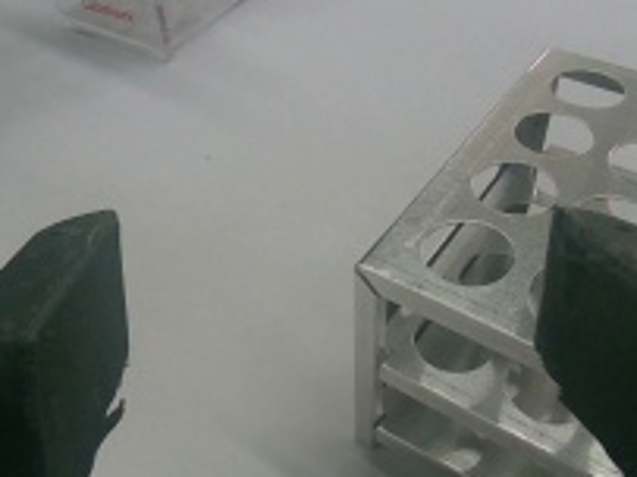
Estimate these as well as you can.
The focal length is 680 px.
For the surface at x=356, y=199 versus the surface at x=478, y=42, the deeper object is the surface at x=478, y=42.
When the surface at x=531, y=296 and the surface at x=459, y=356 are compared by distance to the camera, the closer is the surface at x=531, y=296.
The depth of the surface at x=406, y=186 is 26.9 centimeters.
